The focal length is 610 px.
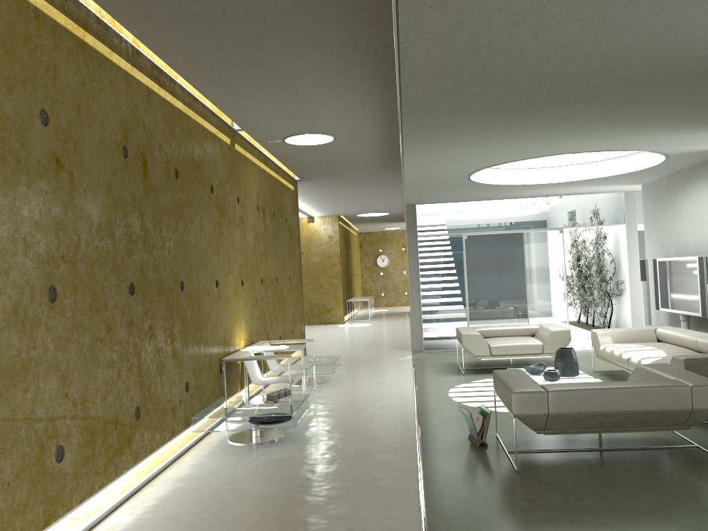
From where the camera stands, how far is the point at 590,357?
31.1 ft

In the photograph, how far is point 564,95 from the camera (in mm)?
4511

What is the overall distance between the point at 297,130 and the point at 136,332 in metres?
3.91

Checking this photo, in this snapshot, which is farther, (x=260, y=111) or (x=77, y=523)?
(x=260, y=111)

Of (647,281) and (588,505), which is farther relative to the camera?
(647,281)

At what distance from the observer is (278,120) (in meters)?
7.12

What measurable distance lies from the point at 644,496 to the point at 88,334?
11.8 ft

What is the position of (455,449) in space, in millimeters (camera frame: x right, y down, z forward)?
(831, 1501, 4995)

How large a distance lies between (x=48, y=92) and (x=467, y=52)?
7.94 ft

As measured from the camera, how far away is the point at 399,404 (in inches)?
268

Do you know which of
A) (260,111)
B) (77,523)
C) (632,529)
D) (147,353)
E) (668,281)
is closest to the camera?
(632,529)

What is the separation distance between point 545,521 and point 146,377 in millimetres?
2950

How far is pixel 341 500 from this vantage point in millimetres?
4000

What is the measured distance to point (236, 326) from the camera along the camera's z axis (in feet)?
23.3

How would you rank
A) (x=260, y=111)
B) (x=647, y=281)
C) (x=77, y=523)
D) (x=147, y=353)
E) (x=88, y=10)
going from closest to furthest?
(x=77, y=523) → (x=88, y=10) → (x=147, y=353) → (x=260, y=111) → (x=647, y=281)

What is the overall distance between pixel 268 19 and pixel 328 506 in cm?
333

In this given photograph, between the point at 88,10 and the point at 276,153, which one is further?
the point at 276,153

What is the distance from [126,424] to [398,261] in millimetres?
22409

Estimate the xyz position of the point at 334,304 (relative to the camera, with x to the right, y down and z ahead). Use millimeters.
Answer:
(-597, 1184, 18578)

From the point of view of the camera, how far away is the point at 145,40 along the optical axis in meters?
4.58

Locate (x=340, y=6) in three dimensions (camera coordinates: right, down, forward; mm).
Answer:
(-92, -1767, 4184)

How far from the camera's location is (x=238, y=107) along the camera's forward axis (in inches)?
255

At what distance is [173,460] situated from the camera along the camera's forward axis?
5.11 metres
